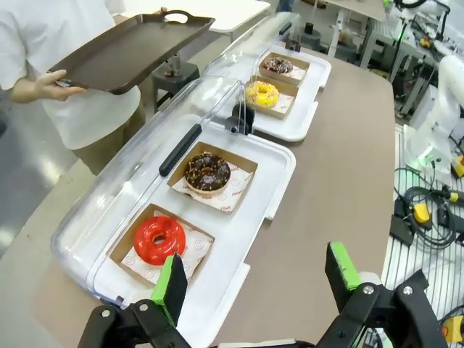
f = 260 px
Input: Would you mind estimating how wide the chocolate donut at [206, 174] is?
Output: ~9.1 centimeters
